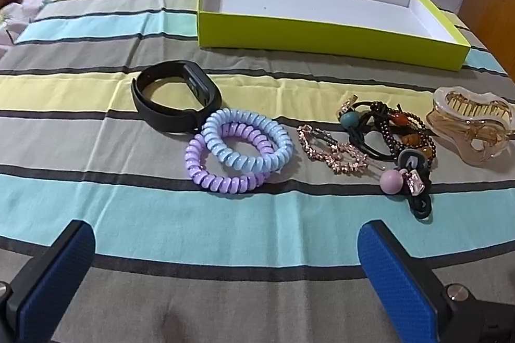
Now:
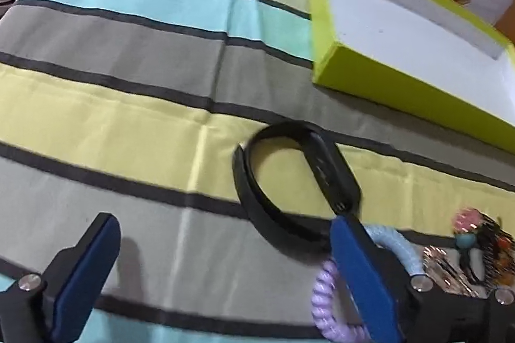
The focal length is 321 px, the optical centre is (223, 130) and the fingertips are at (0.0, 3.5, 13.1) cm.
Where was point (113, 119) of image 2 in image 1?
[68, 87]
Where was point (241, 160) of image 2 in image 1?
[133, 85]
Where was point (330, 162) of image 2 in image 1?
[194, 78]
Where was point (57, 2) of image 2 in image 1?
[38, 40]
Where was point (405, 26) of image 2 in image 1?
[296, 1]
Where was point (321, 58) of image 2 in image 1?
[198, 29]
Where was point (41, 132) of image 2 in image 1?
[28, 102]
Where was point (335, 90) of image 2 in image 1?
[217, 47]
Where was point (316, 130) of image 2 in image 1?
[186, 64]
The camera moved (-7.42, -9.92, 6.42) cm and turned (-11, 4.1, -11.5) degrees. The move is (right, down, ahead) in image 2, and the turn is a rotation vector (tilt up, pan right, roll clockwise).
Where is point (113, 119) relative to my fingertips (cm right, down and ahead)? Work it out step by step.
Match in image 1: (68, 87)
Lens distortion: too large to triangulate
Depth ~ 15.0 cm
Right of the camera ~ -5.4 cm
Down from the camera ~ -0.5 cm
Offset = (right, down, depth) - fingertips = (-5.4, -0.5, 15.0) - (0.0, 3.5, 13.1) = (-5.4, -4.0, 1.9) cm
Would the fingertips close on that exact spot? no
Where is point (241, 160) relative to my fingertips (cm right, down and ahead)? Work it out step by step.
Match in image 1: (133, 85)
Lens distortion: small
Corrected for the turn = (133, 85) rotated by (11, -4.1, 11.5) degrees = (120, -3)
Shift in y = -3 - 160 = -163 px
Pixels from centre = -3 - 130 = -133 px
Depth = (focal length * move down - pixels from centre * move ahead) / shift = (321 * (-9.92) - (-133) * 6.42) / (-163) = (-3184.32 - (-853.86)) / (-163) = -2330.46 / (-163) = 14.3 cm
Right of the camera = (x - centre x) * depth / focal length = (241 - 223) * 14.3 / 321 = 0.8 cm
Down from the camera = (y - centre y) * depth / focal length = (160 - 130) * 14.3 / 321 = 1.3 cm
Offset = (right, down, depth) - fingertips = (0.8, 1.3, 14.3) - (0.0, 3.5, 13.1) = (0.8, -2.2, 1.2) cm
Would the fingertips close on that exact spot? no
